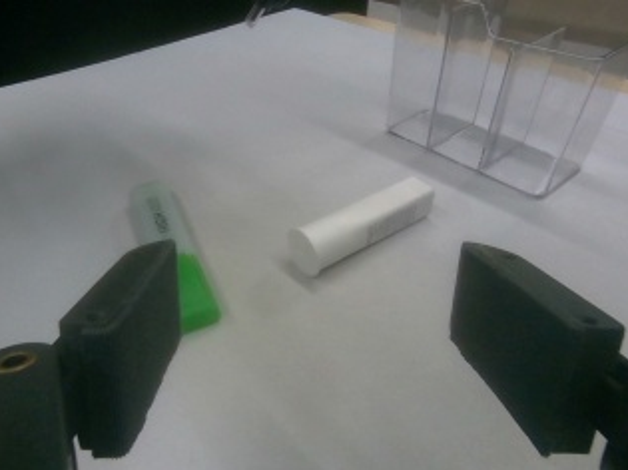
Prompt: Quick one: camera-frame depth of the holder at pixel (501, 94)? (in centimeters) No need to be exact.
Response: 25 cm.

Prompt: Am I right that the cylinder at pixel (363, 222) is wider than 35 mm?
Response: No

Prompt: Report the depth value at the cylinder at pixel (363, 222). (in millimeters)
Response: Close to 228 mm.

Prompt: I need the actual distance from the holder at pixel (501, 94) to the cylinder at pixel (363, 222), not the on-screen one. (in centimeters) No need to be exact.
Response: It's about 12 cm.

